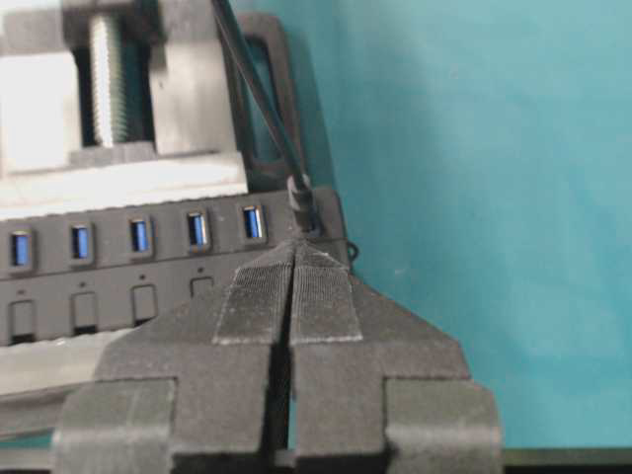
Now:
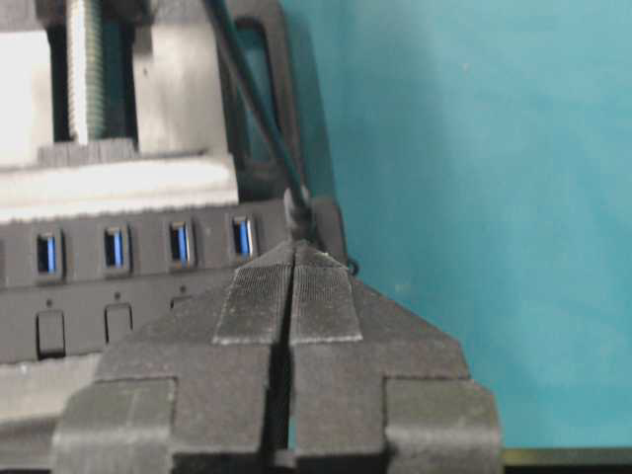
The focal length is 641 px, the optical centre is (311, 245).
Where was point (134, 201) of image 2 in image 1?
[155, 194]
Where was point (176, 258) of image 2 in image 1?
[193, 243]
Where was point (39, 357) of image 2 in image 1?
[75, 333]
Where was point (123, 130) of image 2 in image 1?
[143, 135]
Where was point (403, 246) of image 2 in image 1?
[400, 235]
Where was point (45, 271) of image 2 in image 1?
[78, 257]
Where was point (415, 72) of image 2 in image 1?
[406, 78]
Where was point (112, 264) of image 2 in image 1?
[137, 249]
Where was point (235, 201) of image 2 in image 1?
[245, 192]
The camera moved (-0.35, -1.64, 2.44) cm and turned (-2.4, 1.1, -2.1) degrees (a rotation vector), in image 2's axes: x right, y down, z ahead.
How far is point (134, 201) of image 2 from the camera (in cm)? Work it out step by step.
In image 1: (155, 194)
Lens distortion: small
With the camera's turn undone = (155, 194) rotated by (2.4, -1.1, 2.1) degrees = (144, 161)
Disparity in y = 161 − 201 = -40 px
Pixels from centre = 161 − 245 = -84 px
Depth = (focal length × move down − pixels from centre × move ahead) ÷ disparity = (641 × (-1.64) − (-84) × 2.44) ÷ (-40) = (-1051.24 − (-204.96)) ÷ (-40) = -846.28 ÷ (-40) = 21.2 cm
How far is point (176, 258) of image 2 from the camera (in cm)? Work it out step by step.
In image 1: (193, 243)
Lens distortion: small
With the camera's turn undone = (193, 243) rotated by (2.4, -1.1, 2.1) degrees = (181, 212)
Disparity in y = 212 − 258 = -46 px
Pixels from centre = 212 − 245 = -33 px
Depth = (focal length × move down − pixels from centre × move ahead) ÷ disparity = (641 × (-1.64) − (-33) × 2.44) ÷ (-46) = (-1051.24 − (-80.52)) ÷ (-46) = -970.72 ÷ (-46) = 21.1 cm
